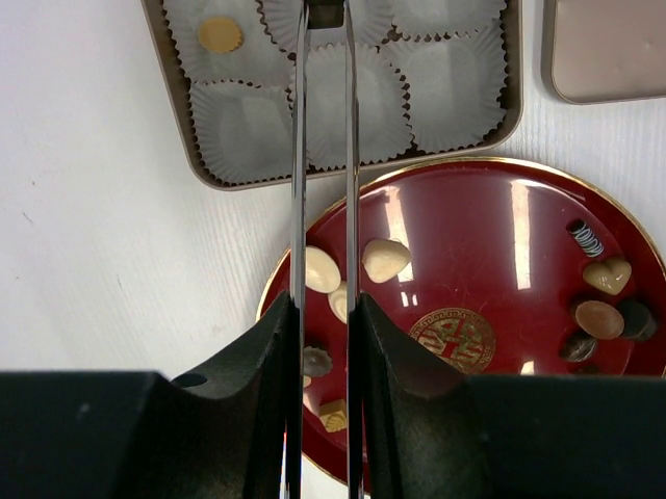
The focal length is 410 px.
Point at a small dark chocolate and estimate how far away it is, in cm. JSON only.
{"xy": [641, 324], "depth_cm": 28.0}
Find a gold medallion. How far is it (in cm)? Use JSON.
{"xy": [456, 335], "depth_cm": 31.8}
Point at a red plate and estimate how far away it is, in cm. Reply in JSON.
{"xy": [495, 269], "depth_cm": 29.7}
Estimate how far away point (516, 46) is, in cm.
21.0
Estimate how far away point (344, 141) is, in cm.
26.8
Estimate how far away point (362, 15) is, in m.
0.235
